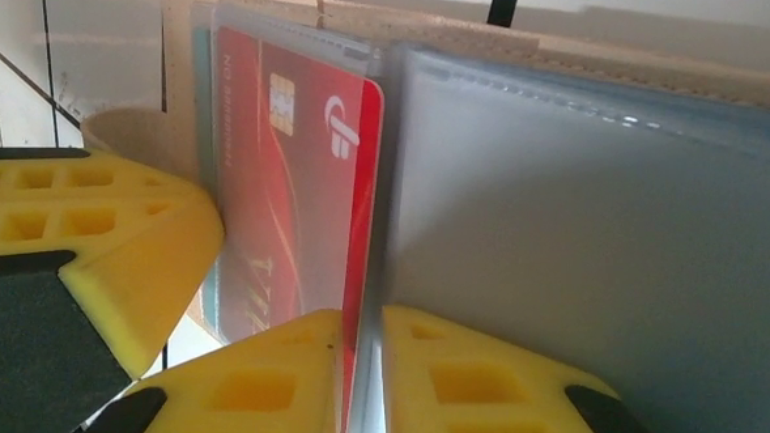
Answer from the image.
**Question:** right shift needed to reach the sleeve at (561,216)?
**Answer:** Yes

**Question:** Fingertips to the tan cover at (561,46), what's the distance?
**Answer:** 2.3in

